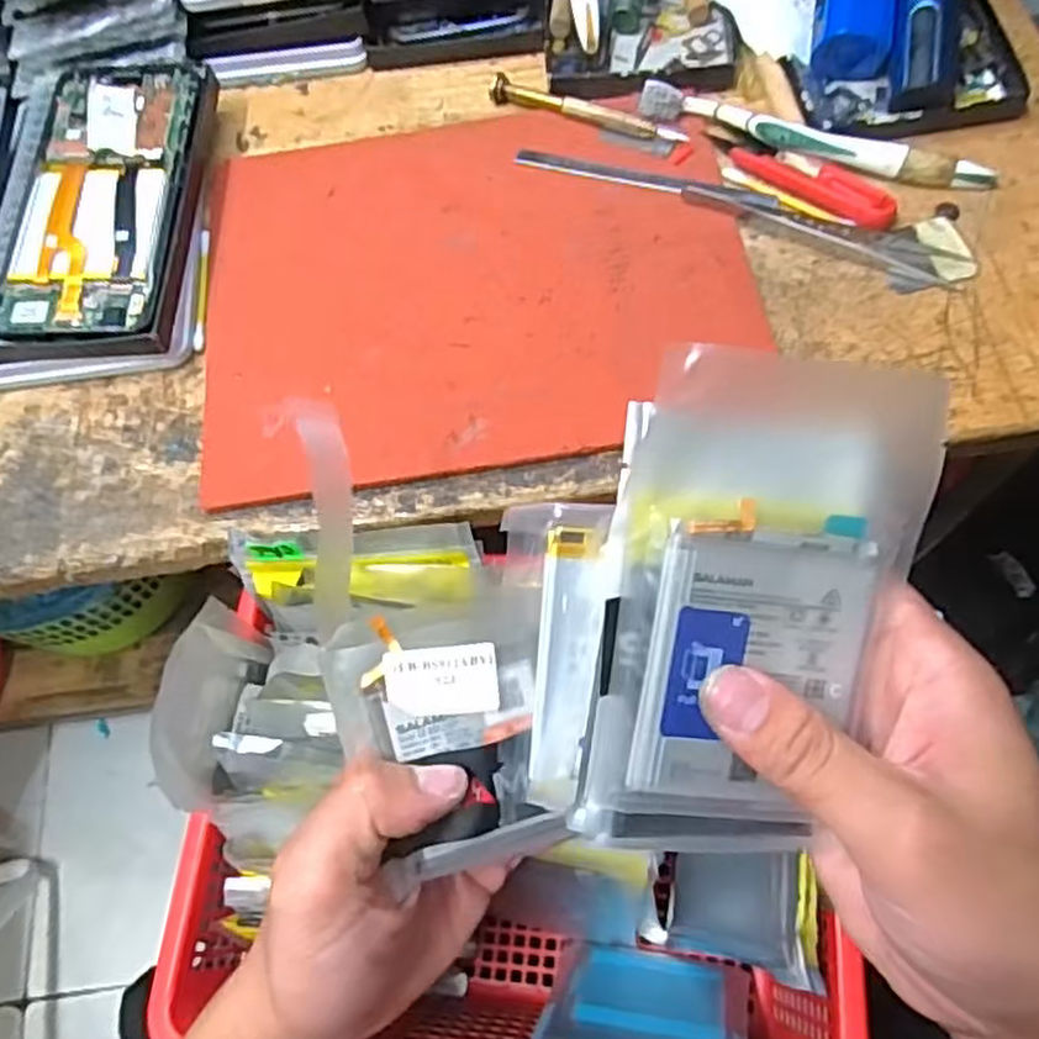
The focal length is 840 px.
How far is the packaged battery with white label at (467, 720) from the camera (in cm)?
27.3
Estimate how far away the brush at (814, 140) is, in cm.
40.2
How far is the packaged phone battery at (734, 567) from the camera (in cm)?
23.9
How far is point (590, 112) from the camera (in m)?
0.422
